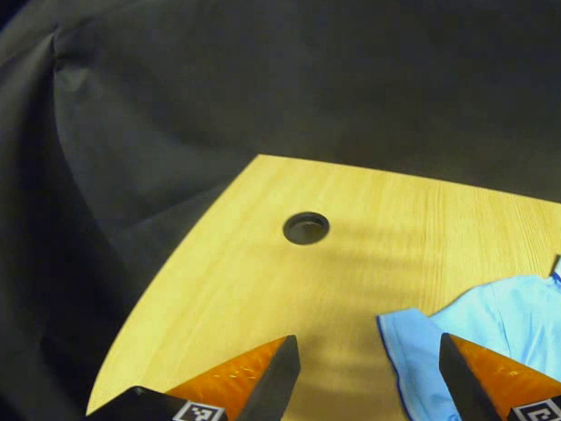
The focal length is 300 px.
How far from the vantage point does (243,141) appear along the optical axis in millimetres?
423

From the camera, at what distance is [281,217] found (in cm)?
39.1

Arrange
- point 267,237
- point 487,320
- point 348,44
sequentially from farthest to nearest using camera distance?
point 267,237, point 348,44, point 487,320

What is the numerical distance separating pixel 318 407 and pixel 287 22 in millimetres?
436

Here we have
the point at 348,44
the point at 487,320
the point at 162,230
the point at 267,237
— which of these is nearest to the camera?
the point at 487,320

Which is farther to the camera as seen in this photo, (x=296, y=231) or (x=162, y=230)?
(x=162, y=230)

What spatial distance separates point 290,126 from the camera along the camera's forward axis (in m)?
0.39

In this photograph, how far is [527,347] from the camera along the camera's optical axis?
17.3 centimetres

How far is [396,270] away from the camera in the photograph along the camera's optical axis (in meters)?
0.29

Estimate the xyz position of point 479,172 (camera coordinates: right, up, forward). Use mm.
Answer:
(280, 65, 342)

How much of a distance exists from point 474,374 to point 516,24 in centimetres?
35.5

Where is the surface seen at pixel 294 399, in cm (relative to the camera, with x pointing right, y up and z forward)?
(-0.2, -18.1, 20.2)

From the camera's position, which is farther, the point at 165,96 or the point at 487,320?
the point at 165,96

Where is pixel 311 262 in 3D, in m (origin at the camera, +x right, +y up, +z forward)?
(0.034, -0.067, 0.323)

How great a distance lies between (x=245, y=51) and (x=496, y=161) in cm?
37.4

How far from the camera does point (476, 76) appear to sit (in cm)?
23.6

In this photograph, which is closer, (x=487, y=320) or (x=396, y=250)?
(x=487, y=320)

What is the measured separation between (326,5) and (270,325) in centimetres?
38.0

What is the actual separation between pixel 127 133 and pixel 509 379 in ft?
1.62

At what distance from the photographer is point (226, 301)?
0.972 feet

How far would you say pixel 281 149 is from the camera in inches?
16.94

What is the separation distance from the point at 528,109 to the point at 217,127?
1.362 ft

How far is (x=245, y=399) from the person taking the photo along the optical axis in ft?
0.30
